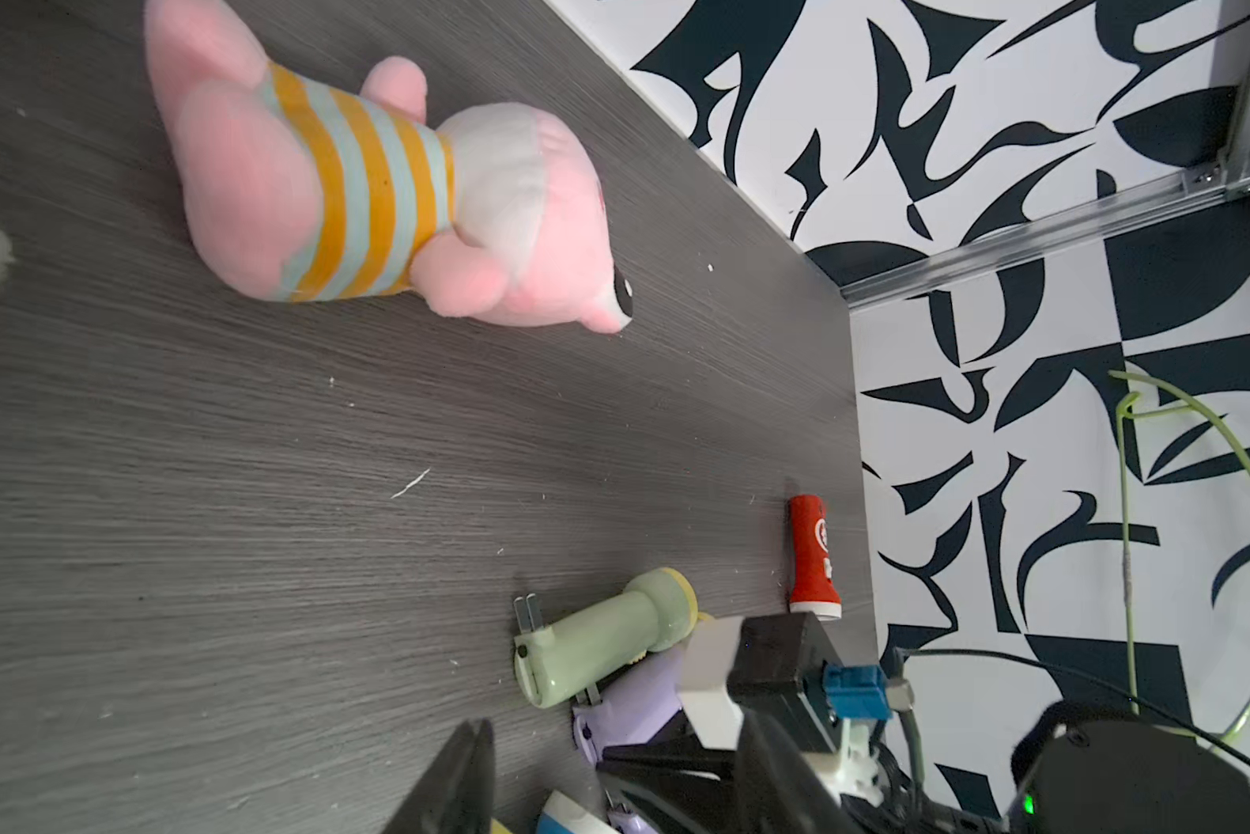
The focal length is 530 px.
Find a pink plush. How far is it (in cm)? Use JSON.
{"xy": [369, 189], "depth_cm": 18.7}
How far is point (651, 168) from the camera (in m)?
0.459
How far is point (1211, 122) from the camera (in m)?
0.554
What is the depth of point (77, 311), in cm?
18.0
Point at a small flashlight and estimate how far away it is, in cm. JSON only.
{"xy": [810, 559], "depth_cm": 53.4}
